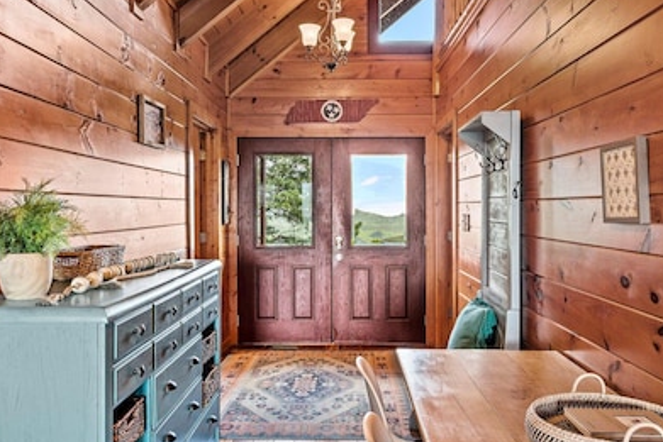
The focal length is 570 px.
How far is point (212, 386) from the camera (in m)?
2.926
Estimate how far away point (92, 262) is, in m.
1.985
